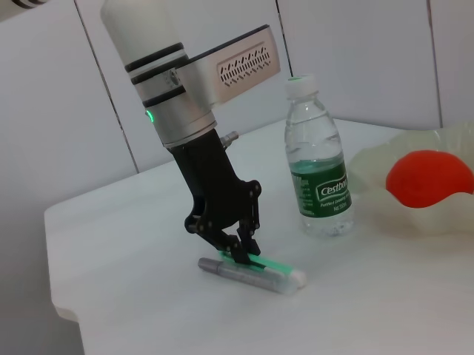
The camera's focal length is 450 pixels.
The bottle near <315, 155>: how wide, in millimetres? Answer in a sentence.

For the bottle near <315, 155>, the width is 57 mm.

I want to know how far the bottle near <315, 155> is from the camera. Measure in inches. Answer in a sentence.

The z-distance from the camera to the bottle near <315, 155> is 18.3 in.

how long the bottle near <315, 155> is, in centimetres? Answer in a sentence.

The estimate for the length of the bottle near <315, 155> is 17.7 cm.

